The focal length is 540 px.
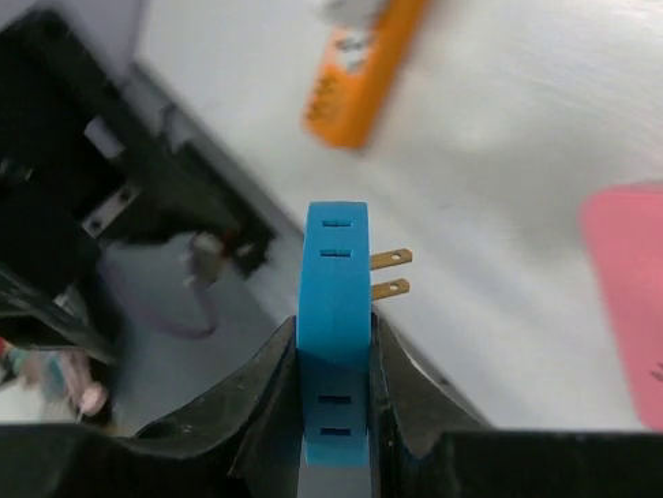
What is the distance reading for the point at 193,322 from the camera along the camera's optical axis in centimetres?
70.5

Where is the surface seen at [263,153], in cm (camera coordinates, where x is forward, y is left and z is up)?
(56.6, 7.0, 9.9)

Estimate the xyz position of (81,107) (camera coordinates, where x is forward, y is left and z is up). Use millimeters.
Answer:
(252, 115, 65)

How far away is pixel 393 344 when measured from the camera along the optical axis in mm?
115

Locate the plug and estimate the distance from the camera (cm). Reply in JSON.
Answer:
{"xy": [336, 329], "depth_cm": 11.6}

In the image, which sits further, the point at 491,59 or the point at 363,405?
the point at 491,59

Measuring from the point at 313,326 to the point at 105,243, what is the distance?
0.674 ft

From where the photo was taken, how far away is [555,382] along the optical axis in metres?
0.347

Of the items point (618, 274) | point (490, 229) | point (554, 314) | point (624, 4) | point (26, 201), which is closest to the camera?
point (26, 201)

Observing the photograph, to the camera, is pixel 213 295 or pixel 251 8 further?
pixel 213 295

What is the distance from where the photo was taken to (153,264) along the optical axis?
0.777 meters

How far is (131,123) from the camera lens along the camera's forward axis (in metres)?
0.247

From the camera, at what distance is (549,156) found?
33.9 centimetres

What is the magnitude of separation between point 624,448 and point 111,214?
11.13 inches

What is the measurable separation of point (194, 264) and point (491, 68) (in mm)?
439

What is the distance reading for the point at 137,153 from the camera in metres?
0.250

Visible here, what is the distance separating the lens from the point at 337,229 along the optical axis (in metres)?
0.136

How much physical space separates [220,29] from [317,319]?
1.871 ft
